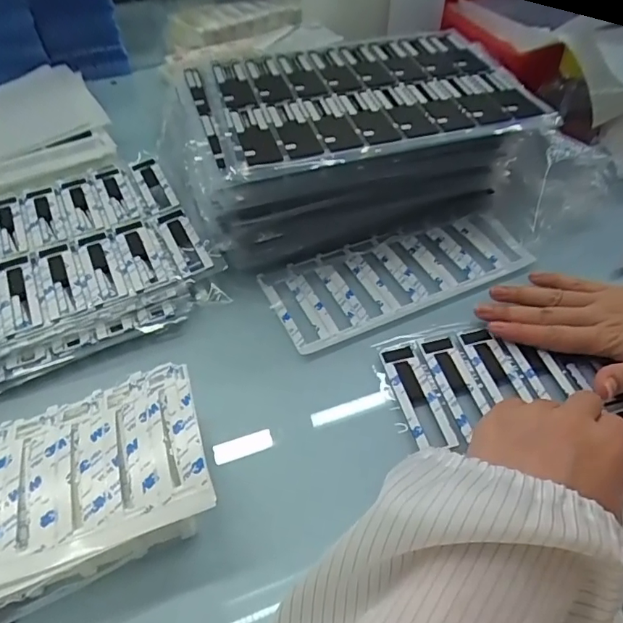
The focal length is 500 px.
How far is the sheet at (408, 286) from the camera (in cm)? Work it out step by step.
Opposite edges: (278, 316), (516, 239)
Physical size: about 21.9 cm
Apparent size = sqrt((516 - 278)^2 + (316 - 239)^2) = 250 px
Depth = focal length * physical size / apparent size = 500 * 21.9 / 250 = 43.8 cm
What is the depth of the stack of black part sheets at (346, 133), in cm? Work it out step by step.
Opposite edges: (201, 215), (555, 111)
Physical size: about 36.1 cm
Apparent size = sqrt((555 - 201)^2 + (215 - 111)^2) = 369 px
Depth = focal length * physical size / apparent size = 500 * 36.1 / 369 = 48.9 cm
